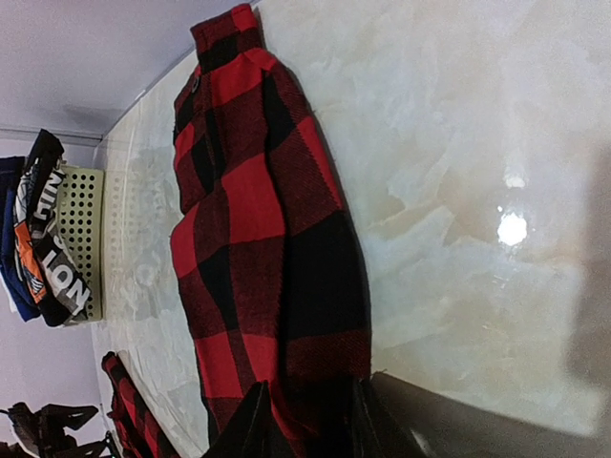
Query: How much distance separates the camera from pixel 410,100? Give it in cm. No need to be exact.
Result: The depth of pixel 410,100 is 9 cm.
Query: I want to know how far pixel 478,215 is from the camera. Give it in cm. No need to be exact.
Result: The estimated depth of pixel 478,215 from the camera is 8 cm.
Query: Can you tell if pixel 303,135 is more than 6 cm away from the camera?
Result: yes
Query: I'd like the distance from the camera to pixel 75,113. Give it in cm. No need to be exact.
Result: Measured from the camera, pixel 75,113 is 45 cm away.
